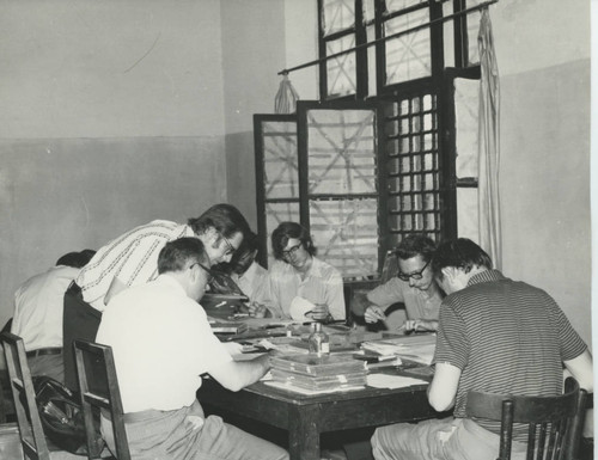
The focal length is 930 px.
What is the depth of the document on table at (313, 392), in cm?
361.9
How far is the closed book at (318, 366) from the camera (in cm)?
364.5
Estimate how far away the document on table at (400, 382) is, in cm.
374.7
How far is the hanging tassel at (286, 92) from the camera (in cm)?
883.6
